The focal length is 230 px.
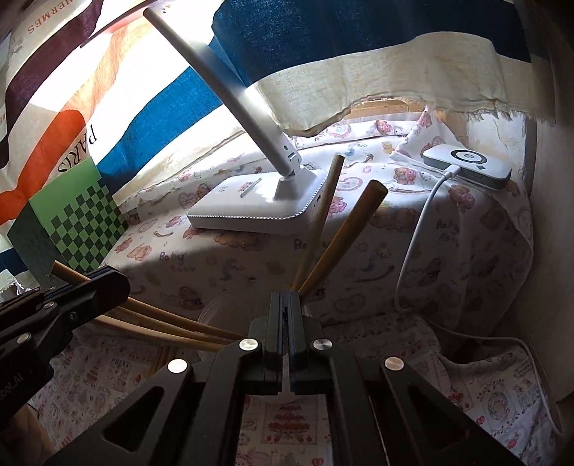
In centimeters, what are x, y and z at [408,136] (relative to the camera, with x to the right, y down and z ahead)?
(13.9, -11.1, 22.2)

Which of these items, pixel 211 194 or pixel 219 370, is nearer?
pixel 219 370

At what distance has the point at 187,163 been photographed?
26.4 centimetres

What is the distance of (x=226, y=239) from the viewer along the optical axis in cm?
19.3

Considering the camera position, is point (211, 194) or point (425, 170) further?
point (211, 194)

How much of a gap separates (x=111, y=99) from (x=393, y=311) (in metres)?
0.470

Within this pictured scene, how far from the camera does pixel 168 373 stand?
5.9 cm

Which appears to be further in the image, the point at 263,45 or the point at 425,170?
the point at 425,170

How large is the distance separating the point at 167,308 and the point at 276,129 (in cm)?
23.3

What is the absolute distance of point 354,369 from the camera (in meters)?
0.064

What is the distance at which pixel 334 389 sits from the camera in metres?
0.057

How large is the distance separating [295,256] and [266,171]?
0.398 feet

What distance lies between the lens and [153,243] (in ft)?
0.744

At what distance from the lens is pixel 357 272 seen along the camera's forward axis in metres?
0.203

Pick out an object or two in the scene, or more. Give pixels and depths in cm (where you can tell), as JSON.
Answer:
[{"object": "white charger", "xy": [467, 166], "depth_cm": 15.9}, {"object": "clear container", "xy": [213, 308]}]

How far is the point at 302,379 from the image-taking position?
0.213 ft

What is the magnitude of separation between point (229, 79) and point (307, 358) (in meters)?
0.186

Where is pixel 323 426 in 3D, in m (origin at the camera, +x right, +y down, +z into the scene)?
(0.035, 0.181, 0.157)
